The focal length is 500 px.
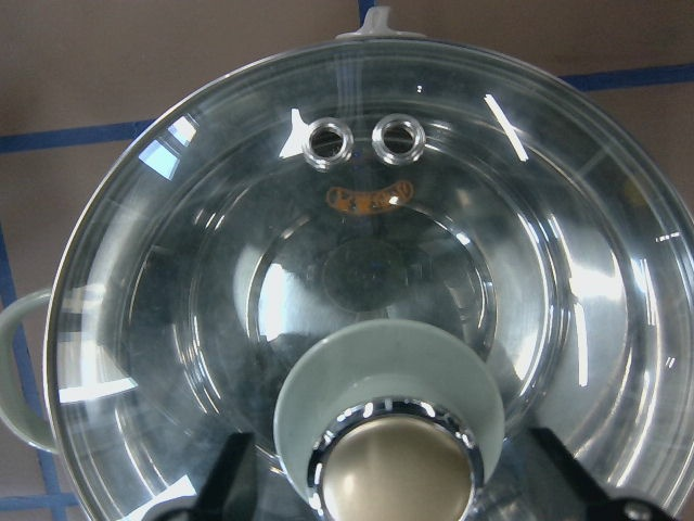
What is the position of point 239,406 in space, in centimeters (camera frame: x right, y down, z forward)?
(-6.0, 7.8, 26.2)

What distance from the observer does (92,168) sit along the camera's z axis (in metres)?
0.300

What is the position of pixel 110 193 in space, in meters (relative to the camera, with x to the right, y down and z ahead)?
(-0.081, -0.021, 0.167)

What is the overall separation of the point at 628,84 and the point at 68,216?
0.341m

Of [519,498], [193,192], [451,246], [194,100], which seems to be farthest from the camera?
[451,246]

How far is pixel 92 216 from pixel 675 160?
0.309m

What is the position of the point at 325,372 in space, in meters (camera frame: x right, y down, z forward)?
(-0.008, 0.033, 0.143)

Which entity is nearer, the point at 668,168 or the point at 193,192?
the point at 193,192

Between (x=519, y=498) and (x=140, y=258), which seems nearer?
(x=140, y=258)

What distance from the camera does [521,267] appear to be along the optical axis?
258 millimetres

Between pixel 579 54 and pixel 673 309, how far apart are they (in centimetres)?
17.2

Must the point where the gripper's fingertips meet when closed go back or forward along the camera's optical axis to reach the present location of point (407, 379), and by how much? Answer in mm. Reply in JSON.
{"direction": "back", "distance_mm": 26}

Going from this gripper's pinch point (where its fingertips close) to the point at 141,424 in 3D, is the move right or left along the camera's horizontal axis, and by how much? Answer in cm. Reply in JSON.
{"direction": "left", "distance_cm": 9.7}

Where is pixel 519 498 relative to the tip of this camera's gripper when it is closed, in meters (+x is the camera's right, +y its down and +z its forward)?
(0.063, 0.047, 0.062)

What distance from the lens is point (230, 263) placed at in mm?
246

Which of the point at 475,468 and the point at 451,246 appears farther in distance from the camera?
the point at 451,246

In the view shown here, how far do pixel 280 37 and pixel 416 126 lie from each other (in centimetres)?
14.4

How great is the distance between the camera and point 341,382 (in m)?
0.139

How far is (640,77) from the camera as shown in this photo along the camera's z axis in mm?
287

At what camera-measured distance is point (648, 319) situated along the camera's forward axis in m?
0.188

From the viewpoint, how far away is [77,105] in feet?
0.961

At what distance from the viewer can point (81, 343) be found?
0.180 m

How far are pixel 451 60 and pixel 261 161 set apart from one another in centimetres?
7.9

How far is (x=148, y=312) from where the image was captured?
0.666ft

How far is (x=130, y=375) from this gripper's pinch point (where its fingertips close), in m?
0.108

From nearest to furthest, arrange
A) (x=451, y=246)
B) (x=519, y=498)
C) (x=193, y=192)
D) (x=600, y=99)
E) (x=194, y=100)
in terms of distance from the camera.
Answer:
(x=194, y=100)
(x=193, y=192)
(x=519, y=498)
(x=451, y=246)
(x=600, y=99)

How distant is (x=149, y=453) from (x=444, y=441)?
0.452 ft
